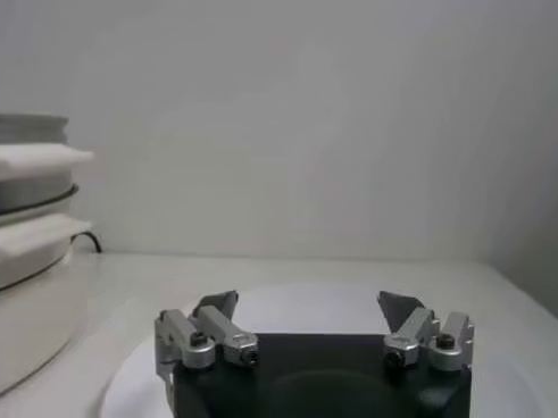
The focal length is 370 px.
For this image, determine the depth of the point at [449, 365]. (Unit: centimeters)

roughly 13.9 cm

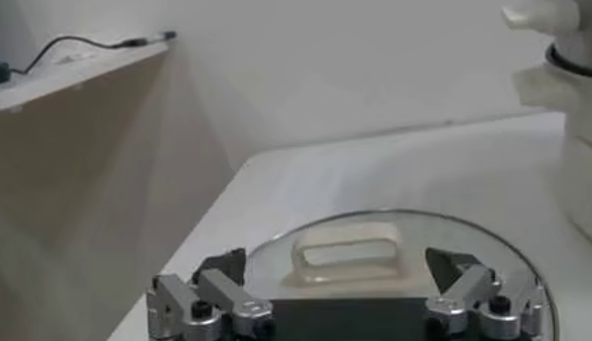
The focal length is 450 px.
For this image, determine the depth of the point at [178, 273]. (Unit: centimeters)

roughly 47.1 cm

